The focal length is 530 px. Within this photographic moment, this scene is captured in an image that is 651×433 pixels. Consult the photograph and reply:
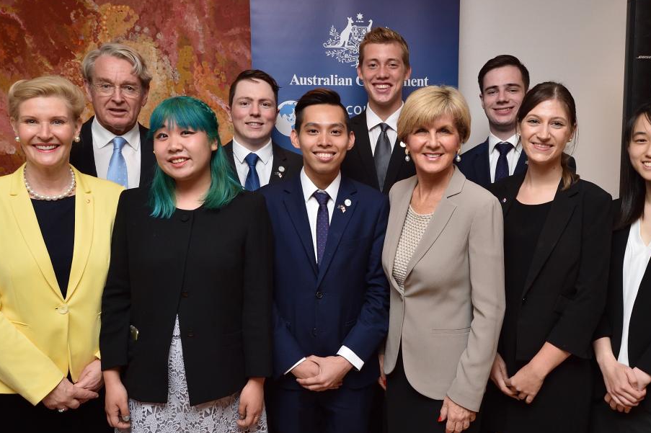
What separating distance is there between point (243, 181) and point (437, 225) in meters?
1.22

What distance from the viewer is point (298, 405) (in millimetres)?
1967

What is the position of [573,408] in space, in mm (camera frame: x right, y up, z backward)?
(867, -673, -1803)

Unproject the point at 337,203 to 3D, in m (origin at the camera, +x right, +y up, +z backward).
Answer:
(0.05, 0.05, -2.03)

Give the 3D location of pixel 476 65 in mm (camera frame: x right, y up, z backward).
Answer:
(1040, 1038, -3620)

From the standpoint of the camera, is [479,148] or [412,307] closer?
[412,307]

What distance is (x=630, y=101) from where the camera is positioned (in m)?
2.41

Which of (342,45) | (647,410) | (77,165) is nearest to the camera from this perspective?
(647,410)

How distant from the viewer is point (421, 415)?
72.0 inches

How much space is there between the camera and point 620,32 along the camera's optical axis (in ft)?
11.9

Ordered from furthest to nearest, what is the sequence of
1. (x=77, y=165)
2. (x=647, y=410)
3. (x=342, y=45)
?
1. (x=342, y=45)
2. (x=77, y=165)
3. (x=647, y=410)

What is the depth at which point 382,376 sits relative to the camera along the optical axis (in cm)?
206

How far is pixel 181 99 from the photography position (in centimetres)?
187

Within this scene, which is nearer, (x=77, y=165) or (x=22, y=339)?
(x=22, y=339)

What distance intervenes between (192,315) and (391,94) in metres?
1.52

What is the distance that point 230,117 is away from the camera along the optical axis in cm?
364

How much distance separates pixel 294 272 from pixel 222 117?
195 centimetres

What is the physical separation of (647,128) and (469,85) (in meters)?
1.92

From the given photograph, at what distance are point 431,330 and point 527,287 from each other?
0.37m

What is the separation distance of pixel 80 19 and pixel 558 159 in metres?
3.07

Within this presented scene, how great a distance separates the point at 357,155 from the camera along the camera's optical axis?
8.74ft

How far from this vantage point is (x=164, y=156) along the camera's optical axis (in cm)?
185
